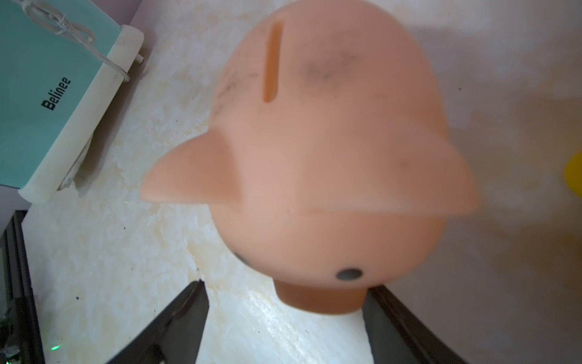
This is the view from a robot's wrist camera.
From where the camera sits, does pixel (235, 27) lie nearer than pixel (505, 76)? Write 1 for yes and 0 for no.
0
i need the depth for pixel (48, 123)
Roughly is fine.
0.26 meters
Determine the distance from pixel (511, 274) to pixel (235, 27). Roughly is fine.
0.31 meters
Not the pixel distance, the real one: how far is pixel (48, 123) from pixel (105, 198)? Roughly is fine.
0.11 meters
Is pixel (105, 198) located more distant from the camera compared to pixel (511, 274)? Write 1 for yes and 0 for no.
1
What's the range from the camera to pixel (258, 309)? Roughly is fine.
0.15 meters
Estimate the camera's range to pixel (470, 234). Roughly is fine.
0.11 meters
